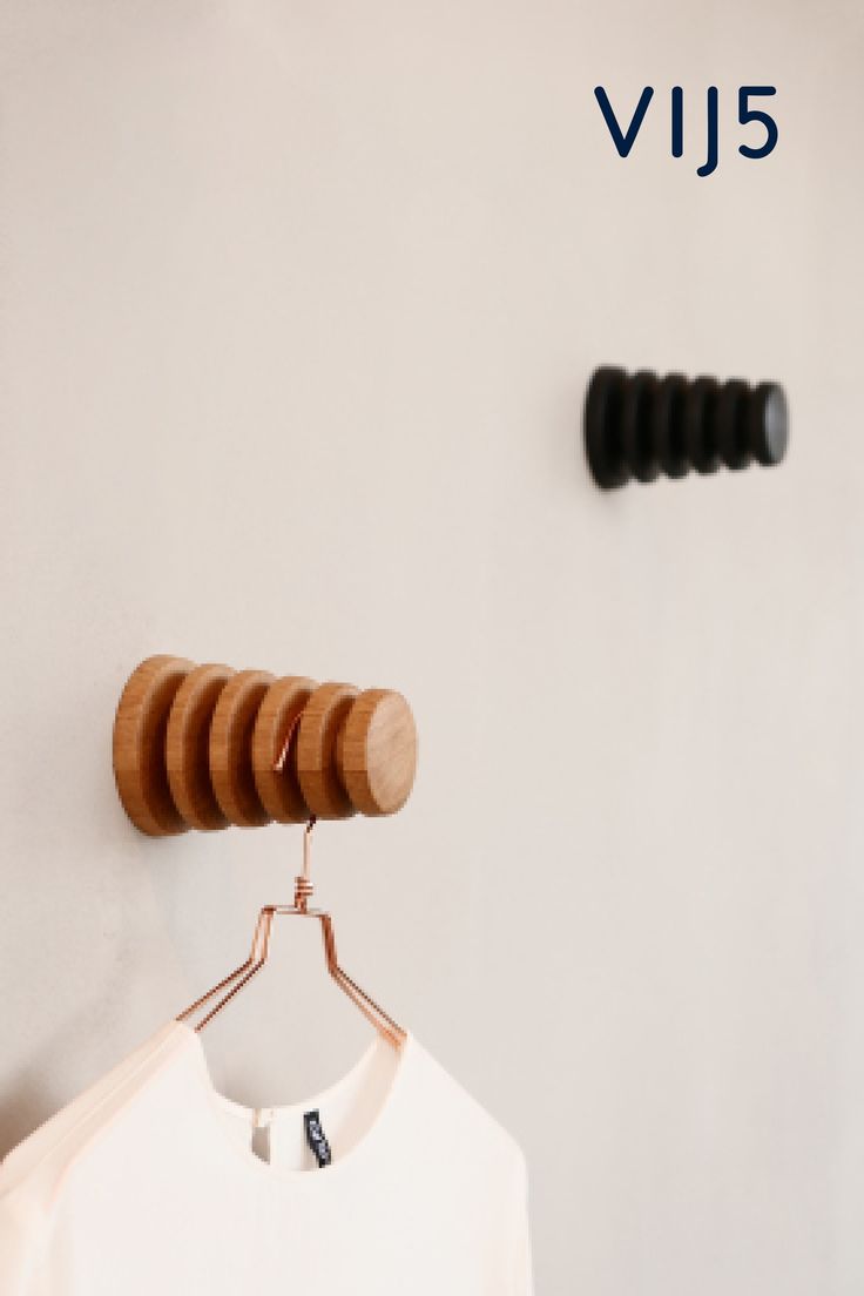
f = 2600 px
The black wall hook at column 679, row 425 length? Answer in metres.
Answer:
Roughly 0.14 m.
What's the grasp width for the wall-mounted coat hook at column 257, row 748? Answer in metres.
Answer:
Roughly 0.07 m.
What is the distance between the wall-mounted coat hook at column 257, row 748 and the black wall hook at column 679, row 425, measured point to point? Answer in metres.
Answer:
Roughly 0.60 m.
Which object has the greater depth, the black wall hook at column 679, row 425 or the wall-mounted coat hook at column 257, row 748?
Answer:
The black wall hook.
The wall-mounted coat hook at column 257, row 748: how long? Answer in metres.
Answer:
Roughly 0.14 m.
